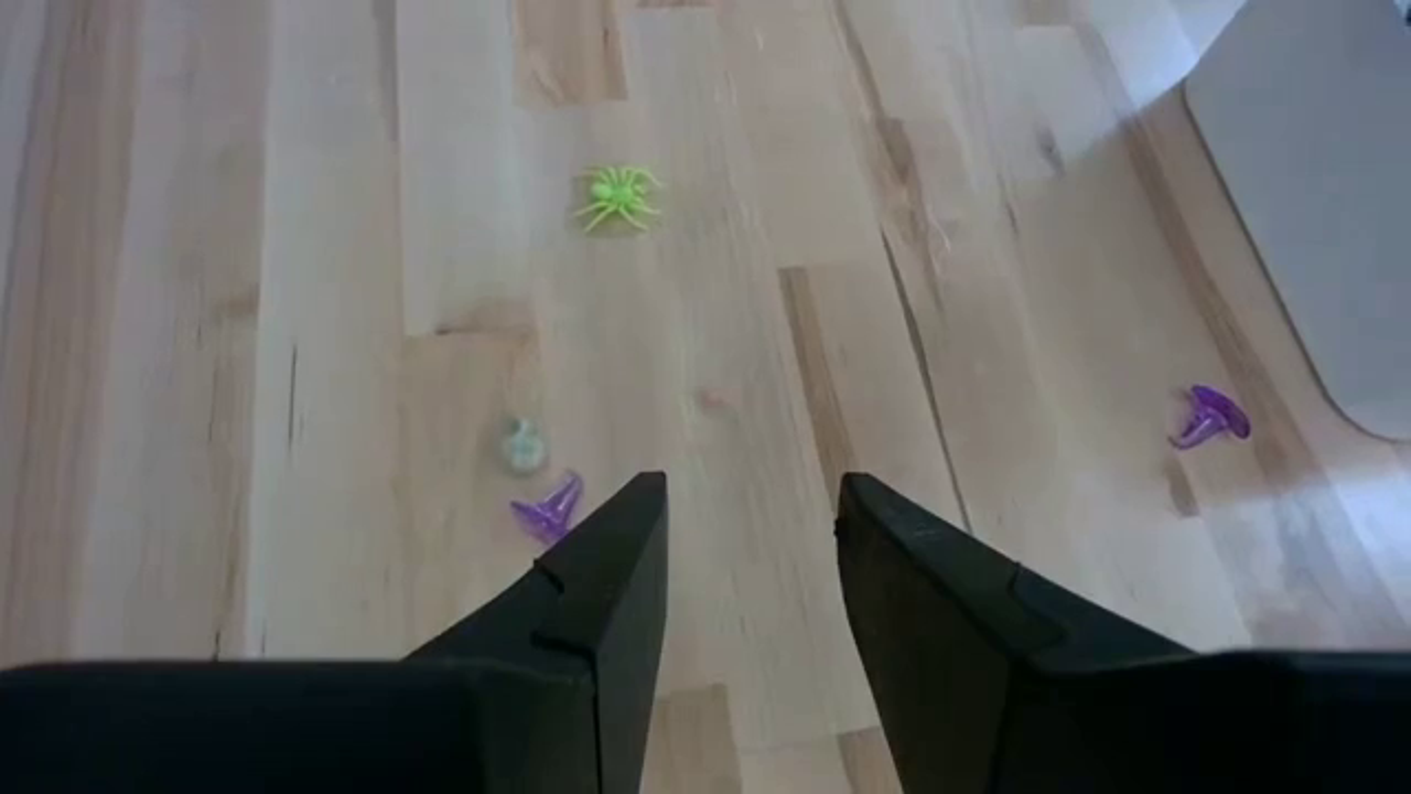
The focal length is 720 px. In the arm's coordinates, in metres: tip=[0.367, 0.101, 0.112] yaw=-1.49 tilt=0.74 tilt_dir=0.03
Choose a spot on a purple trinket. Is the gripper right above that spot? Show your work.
Purple trinket: at (543, 512)
Going straight down, the gripper lands at: (716, 597)
Error right in the image ~ -0.054 m
Error up in the image ~ 0.024 m
Image right, in the arm's axes = (cos(yaw), sin(yaw)) = (cos(-1.49), sin(-1.49)) = (0.081, -0.997)
Image up, in the arm's axes = (-sin(yaw), cos(yaw)) = (0.997, 0.081)
Move = error right * image right + error up * image up = -0.054 * (0.081, -0.997) + 0.024 * (0.997, 0.081) = (0.020, 0.056) m
New position = tip + move = (0.367, 0.101) + (0.020, 0.056) = (0.387, 0.157) m
Length of the move = sqrt(0.020**2 + 0.056**2) = 0.059 m
Lined up (within 0.02 m)? 0.059 >= 0.02, so no
